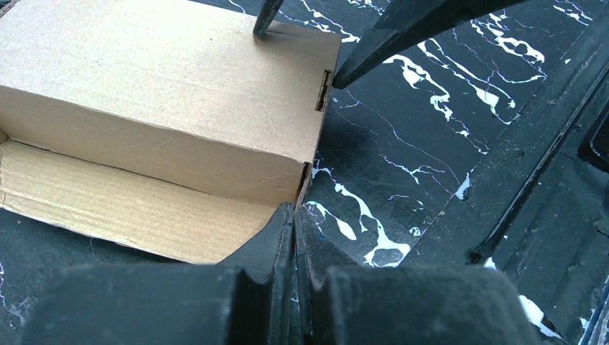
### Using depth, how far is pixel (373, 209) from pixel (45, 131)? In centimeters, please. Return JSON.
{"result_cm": 18.8}

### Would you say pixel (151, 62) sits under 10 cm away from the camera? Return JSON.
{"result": false}

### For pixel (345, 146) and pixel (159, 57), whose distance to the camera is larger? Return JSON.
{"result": "pixel (345, 146)"}

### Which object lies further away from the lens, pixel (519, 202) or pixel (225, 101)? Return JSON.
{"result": "pixel (519, 202)"}

